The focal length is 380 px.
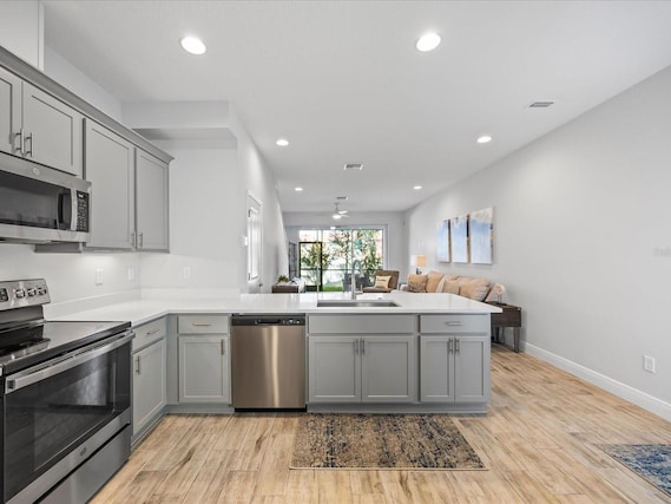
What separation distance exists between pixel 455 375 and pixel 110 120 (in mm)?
3126

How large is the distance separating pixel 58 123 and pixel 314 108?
2.13 metres

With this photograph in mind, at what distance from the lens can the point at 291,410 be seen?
3.04 m

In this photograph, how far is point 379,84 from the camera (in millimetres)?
3083

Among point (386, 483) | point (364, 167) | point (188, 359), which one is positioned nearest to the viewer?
point (386, 483)

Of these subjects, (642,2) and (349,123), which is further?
(349,123)

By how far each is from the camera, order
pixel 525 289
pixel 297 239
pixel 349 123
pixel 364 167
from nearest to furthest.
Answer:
pixel 349 123 → pixel 525 289 → pixel 364 167 → pixel 297 239

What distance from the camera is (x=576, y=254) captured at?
13.2 feet

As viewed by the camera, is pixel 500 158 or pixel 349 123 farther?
pixel 500 158

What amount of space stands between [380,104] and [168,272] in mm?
2520

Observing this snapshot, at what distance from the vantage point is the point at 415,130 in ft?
13.9

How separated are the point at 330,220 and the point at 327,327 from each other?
29.3ft

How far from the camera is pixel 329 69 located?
111 inches

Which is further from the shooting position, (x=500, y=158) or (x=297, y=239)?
(x=297, y=239)

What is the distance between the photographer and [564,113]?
12.6 ft

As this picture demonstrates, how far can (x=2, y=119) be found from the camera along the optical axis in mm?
1650

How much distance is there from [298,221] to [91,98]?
8869mm

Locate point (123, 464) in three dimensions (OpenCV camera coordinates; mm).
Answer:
(-1274, 1272, 2212)

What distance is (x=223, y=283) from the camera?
3513mm

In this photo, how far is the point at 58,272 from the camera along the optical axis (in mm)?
2462

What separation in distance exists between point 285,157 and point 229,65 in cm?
257

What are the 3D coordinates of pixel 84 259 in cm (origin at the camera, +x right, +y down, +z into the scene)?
(-187, 5, 274)

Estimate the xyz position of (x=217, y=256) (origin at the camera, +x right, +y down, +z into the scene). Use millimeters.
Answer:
(-1109, 44, 3497)
